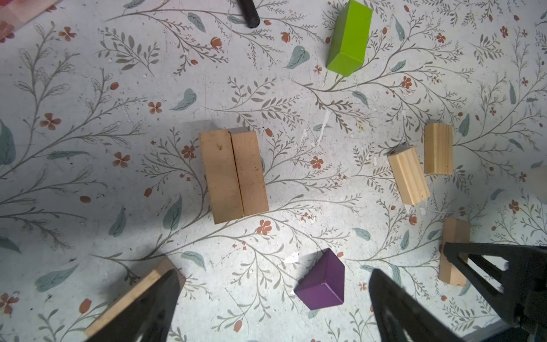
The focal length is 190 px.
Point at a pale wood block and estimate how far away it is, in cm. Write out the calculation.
Position in the image: (244, 140)
Opposite edges: (243, 133), (257, 213)
Apparent size = sqrt((257 - 243)^2 + (213 - 133)^2) = 81 px
True size: about 7.4 cm
Distance = focal length * true size / apparent size = 190 * 7.4 / 81 = 17.4 cm
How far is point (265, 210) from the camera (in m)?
0.188
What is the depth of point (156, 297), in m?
0.077
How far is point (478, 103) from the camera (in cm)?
27.8
